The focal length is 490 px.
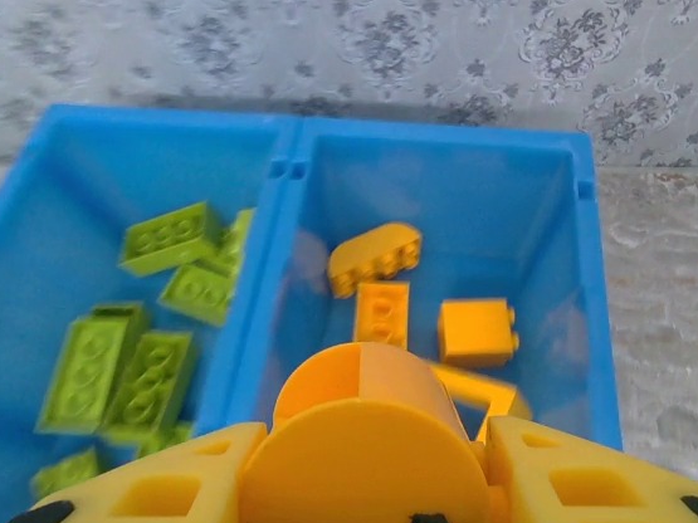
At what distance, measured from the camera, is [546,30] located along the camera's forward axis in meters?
0.294

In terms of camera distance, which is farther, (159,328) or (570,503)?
(159,328)

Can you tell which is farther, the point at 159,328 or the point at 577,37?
the point at 159,328

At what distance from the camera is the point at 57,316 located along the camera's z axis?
0.298m

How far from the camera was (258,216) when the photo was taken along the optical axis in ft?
0.787

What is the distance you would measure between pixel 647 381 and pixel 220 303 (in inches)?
10.78

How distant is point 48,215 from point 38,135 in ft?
0.148

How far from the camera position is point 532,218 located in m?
0.291

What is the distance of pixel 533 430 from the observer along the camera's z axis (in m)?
0.081

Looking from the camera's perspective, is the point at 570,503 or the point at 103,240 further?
the point at 103,240

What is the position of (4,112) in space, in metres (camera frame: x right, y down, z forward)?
(-0.271, -0.117, 0.394)

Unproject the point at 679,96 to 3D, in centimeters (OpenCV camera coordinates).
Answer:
(22.9, -11.5, 32.7)

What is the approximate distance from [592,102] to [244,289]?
279 millimetres

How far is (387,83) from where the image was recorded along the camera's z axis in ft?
1.114

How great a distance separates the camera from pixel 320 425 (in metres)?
0.069

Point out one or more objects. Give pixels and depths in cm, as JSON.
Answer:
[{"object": "green bricks", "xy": [130, 360], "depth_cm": 30.0}, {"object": "blue bin", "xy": [273, 226], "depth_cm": 23.6}]

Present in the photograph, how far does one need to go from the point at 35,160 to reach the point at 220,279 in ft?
0.412

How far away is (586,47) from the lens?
0.301 metres
